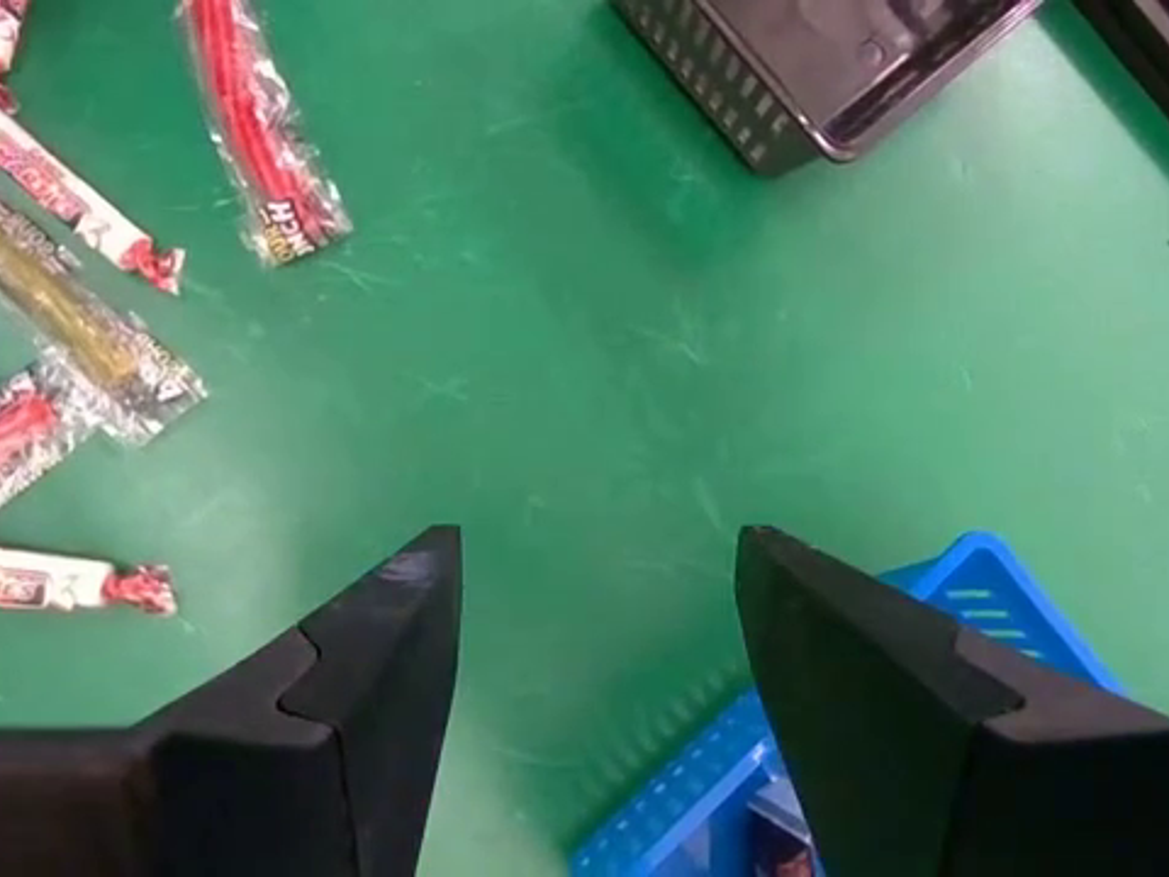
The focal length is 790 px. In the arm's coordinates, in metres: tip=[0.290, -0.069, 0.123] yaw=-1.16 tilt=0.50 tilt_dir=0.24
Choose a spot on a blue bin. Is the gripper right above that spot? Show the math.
Blue bin: at (675, 836)
Spot straight below the gripper: (541, 555)
Gap right in the picture ≈ 0.028 m
Gap up in the picture ≈ -0.066 m
Picture right, in the arm's axes = (cos(yaw), sin(yaw)) = (cos(-1.16), sin(-1.16)) = (0.399, -0.917)
Picture up, in the arm's axes = (-sin(yaw), cos(yaw)) = (0.917, 0.399)
Move = gap right * picture right + gap up * picture up = 0.028 * (0.399, -0.917) + (-0.066) * (0.917, 0.399) = (-0.049, -0.052) m
New position = tip + move = (0.290, -0.069) + (-0.049, -0.052) = (0.241, -0.121) m
Length of the move = sqrt((-0.049)^2 + (-0.052)^2) = 0.071 m
Lined up (within 0.02 m)? 0.071 >= 0.02, so no
